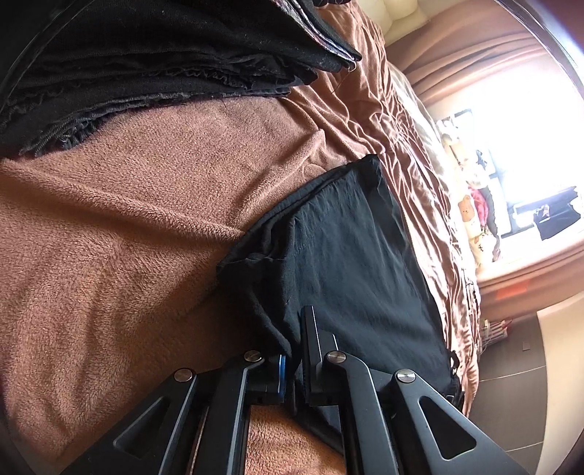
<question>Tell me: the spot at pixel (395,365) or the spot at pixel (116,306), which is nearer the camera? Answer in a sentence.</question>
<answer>Measured from the camera, the closer of the spot at pixel (395,365) and the spot at pixel (116,306) is the spot at pixel (116,306).</answer>
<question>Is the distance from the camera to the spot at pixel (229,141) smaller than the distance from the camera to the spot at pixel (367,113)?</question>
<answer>yes</answer>
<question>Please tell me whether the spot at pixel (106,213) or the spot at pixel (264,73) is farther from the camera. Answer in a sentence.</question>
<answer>When the spot at pixel (106,213) and the spot at pixel (264,73) are compared by camera distance, the farther is the spot at pixel (264,73).</answer>
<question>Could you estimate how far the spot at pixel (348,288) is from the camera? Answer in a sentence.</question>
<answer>The camera depth at the spot at pixel (348,288) is 6.9 inches.</answer>
